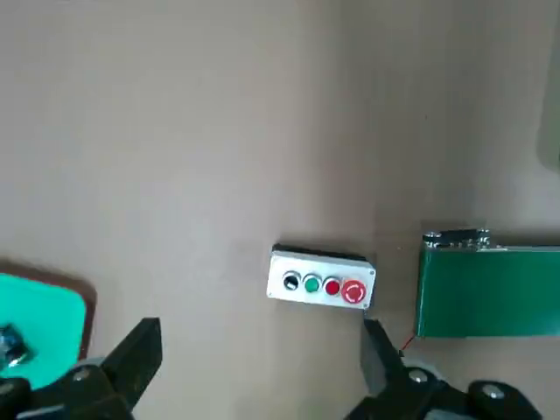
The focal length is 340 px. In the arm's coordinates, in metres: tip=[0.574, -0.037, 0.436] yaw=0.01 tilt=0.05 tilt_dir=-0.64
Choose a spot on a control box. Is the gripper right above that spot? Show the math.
Control box: pixel (320, 282)
Where the gripper would land: (271, 204)
Offset right in the picture ≈ 0.077 m
Offset up in the picture ≈ -0.116 m
Picture right, in the arm's axes = (cos(yaw), sin(yaw)) = (cos(0.01), sin(0.01)) = (1.000, 0.010)
Picture up, in the arm's axes = (-sin(yaw), cos(yaw)) = (-0.010, 1.000)
Move = offset right * picture right + offset up * picture up = 0.077 * (1.000, 0.010) + (-0.116) * (-0.010, 1.000) = (0.078, -0.115) m
Target = tip + move = (0.574, -0.037) + (0.078, -0.115) = (0.652, -0.152) m
Distance to move = sqrt(0.078^2 + (-0.115)^2) = 0.139 m
Lined up (within 0.02 m)? 0.139 >= 0.02, so no
